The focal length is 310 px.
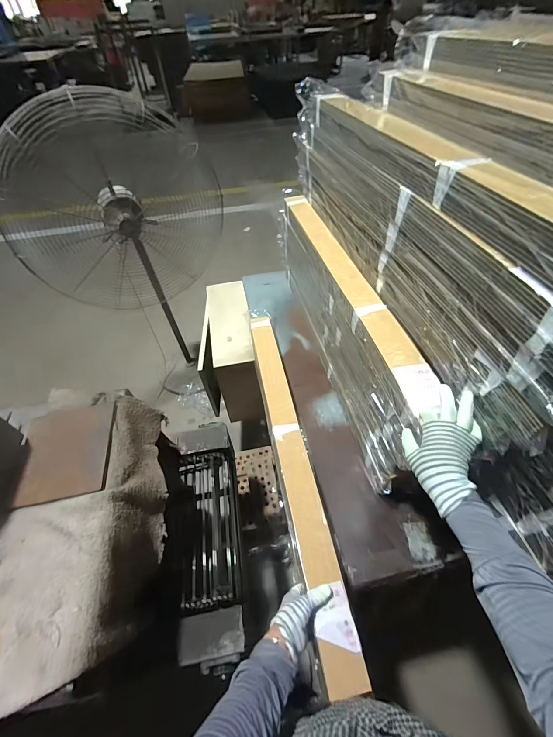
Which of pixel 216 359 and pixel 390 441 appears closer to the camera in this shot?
pixel 390 441

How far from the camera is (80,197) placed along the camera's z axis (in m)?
1.131

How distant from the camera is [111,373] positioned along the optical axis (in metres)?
1.880

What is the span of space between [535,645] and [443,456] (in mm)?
219

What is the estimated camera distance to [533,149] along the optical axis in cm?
42.0

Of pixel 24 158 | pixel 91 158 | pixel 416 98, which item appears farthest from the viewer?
pixel 91 158

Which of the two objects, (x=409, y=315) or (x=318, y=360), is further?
(x=318, y=360)

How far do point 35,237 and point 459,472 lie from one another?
4.812 ft

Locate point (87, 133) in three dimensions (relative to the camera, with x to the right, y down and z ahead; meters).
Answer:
(-0.624, -0.777, 1.035)

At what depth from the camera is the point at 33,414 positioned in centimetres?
78.1

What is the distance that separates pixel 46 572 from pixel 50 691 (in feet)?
0.505

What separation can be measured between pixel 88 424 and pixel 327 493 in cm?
60.9

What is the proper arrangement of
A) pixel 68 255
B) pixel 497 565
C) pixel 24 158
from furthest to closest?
pixel 68 255, pixel 24 158, pixel 497 565

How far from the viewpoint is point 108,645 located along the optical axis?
493 mm

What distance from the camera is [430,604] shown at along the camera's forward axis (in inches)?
44.82

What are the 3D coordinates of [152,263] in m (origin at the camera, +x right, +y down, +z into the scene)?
(-0.586, -0.497, 1.483)

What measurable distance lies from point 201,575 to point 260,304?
993mm

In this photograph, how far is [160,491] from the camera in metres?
0.680

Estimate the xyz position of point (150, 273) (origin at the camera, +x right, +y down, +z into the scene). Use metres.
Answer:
(-0.614, -0.464, 1.532)

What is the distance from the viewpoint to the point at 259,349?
41.44 inches

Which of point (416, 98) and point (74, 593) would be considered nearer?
point (74, 593)

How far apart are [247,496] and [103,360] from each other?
1183mm

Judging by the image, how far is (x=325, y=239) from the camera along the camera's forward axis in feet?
3.044
